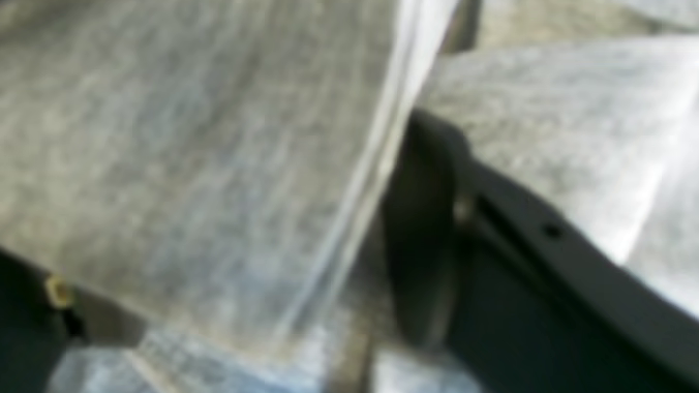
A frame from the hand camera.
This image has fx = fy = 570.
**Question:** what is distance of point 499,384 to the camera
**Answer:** 8.2cm

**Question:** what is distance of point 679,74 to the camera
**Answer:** 10.5cm

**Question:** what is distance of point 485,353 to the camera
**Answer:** 8.4cm

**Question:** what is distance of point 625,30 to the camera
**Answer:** 11.8cm

